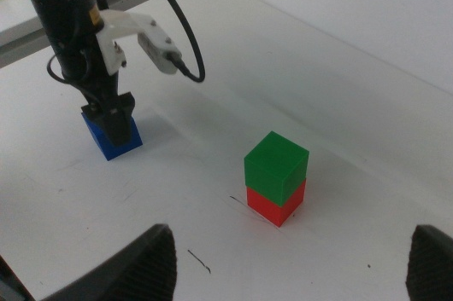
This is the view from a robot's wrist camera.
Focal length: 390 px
<question>How far are the fingers' ends from the green cube?
(A) 27.0 centimetres
(B) 17.7 centimetres</question>
<answer>(A)</answer>
